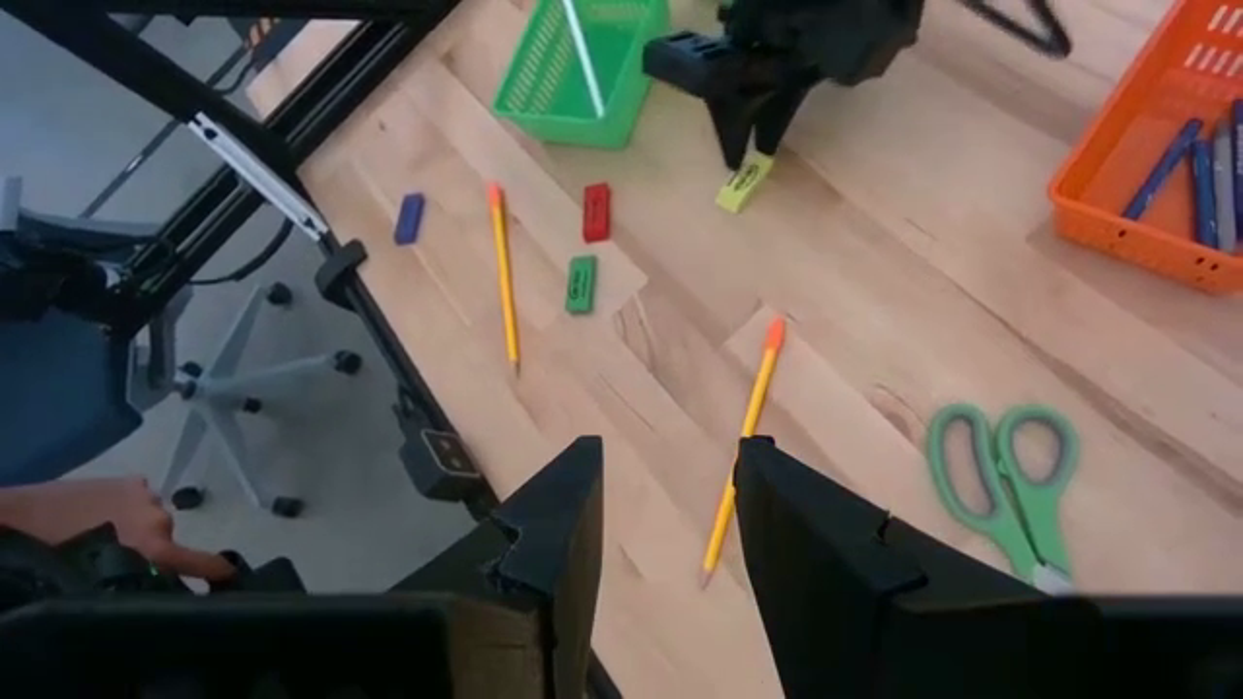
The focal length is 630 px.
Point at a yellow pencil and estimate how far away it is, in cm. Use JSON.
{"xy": [773, 338], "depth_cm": 42.7}
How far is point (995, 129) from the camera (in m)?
0.418
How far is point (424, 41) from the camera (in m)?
0.672
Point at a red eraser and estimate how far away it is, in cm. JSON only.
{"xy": [597, 193], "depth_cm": 51.7}
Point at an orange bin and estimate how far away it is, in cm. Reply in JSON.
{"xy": [1179, 84], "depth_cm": 38.0}
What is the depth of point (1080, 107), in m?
0.402
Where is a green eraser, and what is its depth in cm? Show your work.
Location: (579, 292)
Opposite edges: (578, 314), (583, 257)
Span in the image = sqrt((583 - 578)^2 + (314 - 257)^2) = 57 px
True span ≈ 4.7 cm
Depth = focal length * true span / span in the image = 630 * 4.7 / 57 = 51.9 cm
